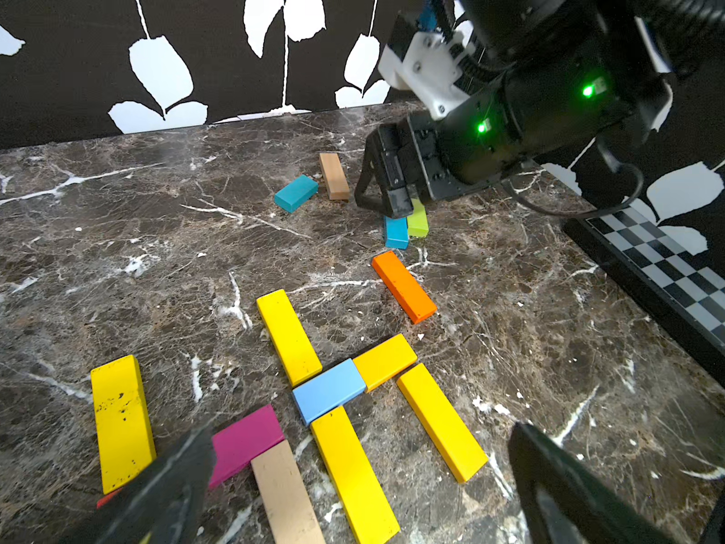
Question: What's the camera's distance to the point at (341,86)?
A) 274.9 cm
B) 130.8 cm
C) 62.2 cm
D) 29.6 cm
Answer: C

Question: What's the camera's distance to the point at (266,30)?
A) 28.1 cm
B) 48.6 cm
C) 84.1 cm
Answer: B

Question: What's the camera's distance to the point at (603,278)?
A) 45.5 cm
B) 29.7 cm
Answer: A

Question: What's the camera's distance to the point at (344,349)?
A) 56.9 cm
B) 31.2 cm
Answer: B

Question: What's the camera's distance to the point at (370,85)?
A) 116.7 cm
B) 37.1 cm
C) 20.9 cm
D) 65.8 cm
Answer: D

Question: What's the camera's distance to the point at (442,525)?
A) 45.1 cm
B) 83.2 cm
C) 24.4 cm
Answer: C

